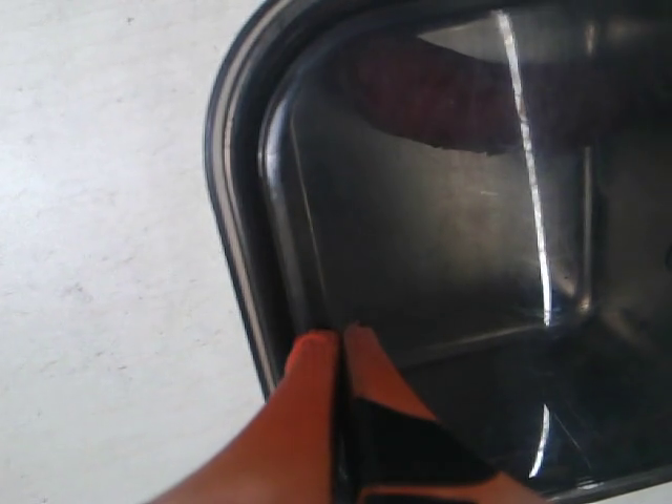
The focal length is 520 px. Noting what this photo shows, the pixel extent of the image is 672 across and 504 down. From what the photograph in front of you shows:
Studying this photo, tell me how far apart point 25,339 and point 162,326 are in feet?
0.140

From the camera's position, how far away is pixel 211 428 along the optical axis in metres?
0.192

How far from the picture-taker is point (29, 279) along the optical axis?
16.2 cm

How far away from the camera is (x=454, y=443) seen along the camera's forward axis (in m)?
0.072

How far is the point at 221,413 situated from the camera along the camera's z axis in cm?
19.0

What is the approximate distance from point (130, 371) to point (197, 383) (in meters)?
0.023

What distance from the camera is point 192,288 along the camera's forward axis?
170 mm

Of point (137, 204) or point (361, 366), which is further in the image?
point (137, 204)

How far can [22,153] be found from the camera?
0.148 m

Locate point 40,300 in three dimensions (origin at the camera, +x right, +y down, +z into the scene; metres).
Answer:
(-0.093, 0.023, 0.165)

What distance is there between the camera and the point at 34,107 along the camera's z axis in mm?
144

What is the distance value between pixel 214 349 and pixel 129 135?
0.077 meters

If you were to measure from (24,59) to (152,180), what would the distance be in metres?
0.045

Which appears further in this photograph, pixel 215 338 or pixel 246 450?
pixel 215 338

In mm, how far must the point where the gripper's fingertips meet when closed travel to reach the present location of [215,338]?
73

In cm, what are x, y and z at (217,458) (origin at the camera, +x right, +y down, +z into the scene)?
(-1.5, 3.0, 6.9)

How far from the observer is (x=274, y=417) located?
0.079 meters

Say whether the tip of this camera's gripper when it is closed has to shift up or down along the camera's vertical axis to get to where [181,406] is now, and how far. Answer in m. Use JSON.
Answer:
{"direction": "down", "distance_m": 0.032}

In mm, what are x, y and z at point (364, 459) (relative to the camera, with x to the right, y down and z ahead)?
(4, 30, 67)

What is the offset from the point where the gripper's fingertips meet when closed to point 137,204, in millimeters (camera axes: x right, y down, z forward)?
(-61, -39, 38)

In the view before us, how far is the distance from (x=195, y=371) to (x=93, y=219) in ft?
0.206

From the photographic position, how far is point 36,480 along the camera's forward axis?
0.625 ft

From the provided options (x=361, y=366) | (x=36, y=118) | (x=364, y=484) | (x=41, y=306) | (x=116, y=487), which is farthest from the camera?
(x=116, y=487)

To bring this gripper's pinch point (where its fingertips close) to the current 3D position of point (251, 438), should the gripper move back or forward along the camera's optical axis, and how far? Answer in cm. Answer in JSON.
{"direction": "back", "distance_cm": 4.6}

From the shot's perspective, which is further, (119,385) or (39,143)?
(119,385)

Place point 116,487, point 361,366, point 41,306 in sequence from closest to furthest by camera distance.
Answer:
point 361,366 → point 41,306 → point 116,487

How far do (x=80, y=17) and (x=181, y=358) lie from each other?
110 mm
